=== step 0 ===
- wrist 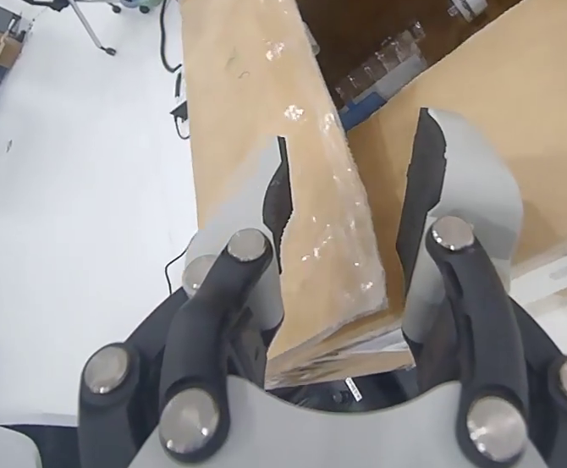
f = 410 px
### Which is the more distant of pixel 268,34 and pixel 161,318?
pixel 268,34

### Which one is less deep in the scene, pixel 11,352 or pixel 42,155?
pixel 11,352

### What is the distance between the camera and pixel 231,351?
7.7 cm

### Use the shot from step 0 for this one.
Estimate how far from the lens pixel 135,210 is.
197.3 cm

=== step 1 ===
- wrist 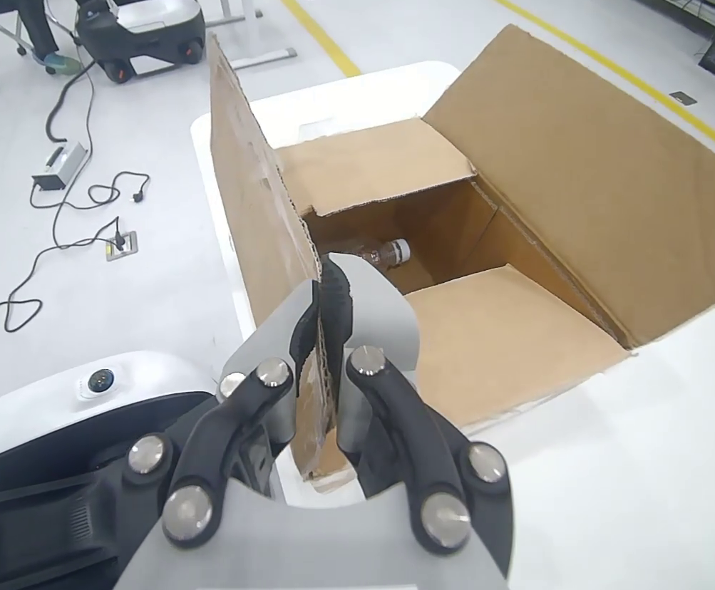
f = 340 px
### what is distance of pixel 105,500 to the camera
57.9 cm

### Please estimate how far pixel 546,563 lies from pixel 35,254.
167.3 cm

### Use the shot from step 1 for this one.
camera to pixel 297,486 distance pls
32.8 cm

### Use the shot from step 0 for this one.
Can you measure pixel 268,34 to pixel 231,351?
17.5 cm

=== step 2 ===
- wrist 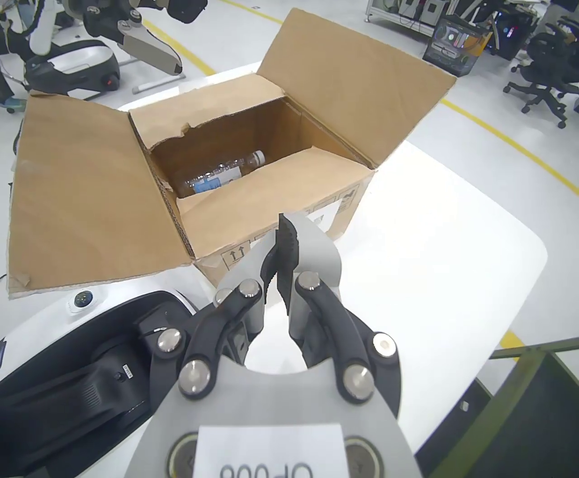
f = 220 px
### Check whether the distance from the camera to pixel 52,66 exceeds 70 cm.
yes

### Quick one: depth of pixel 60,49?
148.3 cm

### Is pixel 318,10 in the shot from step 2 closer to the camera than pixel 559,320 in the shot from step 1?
no

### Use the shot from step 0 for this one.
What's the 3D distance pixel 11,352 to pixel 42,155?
126.9 cm

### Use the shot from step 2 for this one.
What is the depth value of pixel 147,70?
198.3 cm

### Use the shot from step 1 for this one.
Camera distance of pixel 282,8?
234.3 cm

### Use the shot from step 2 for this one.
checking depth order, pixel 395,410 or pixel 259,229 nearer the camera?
pixel 395,410

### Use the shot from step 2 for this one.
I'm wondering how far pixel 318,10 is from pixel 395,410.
445.5 cm

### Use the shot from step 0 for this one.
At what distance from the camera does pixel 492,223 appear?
8.6 cm

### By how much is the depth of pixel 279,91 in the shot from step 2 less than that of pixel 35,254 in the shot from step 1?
79.9 cm

